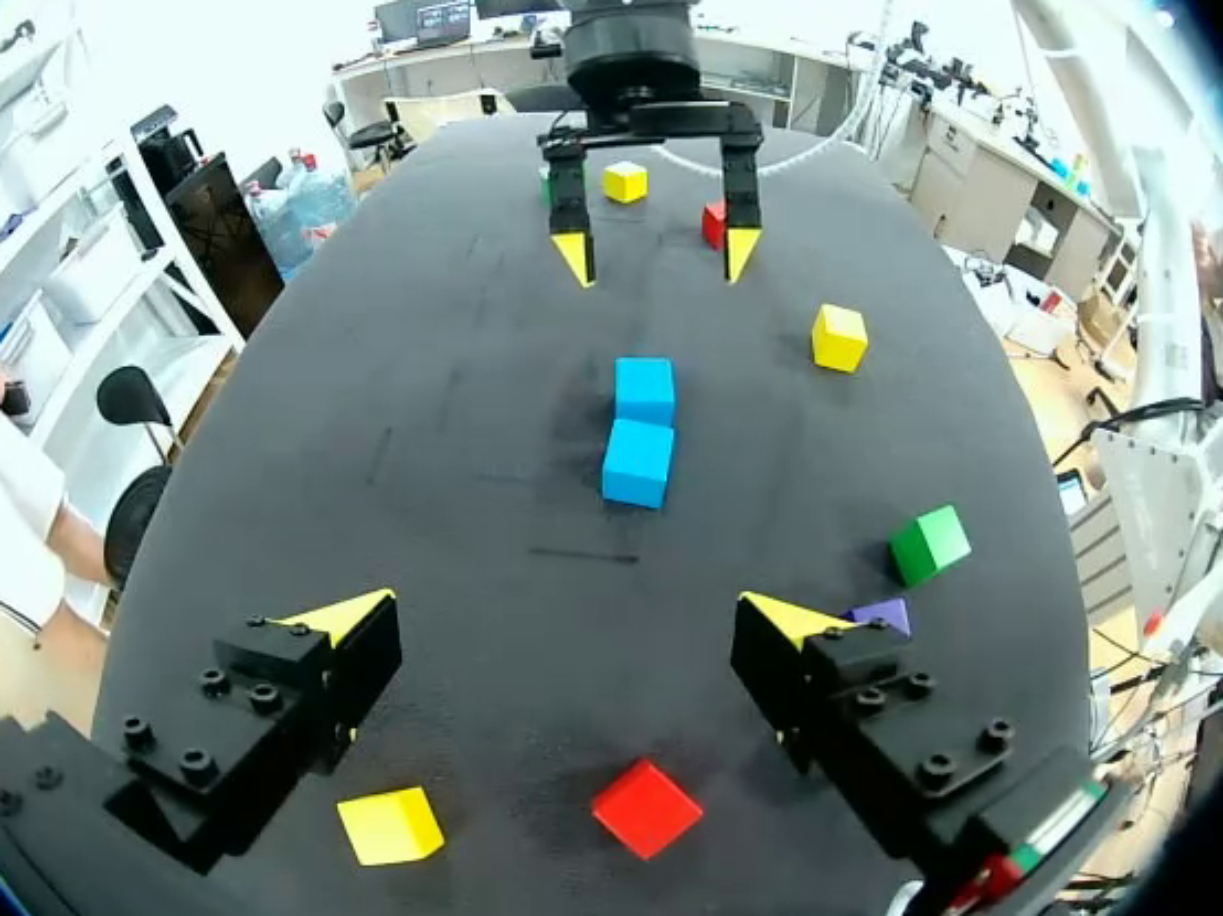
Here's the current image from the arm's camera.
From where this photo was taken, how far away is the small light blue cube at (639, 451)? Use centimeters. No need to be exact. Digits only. 22
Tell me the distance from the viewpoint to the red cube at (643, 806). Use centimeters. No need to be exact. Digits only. 13
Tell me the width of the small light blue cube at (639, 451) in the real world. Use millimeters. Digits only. 29
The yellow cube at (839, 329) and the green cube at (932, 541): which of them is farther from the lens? yellow cube
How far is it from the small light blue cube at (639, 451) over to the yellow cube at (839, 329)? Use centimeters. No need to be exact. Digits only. 16
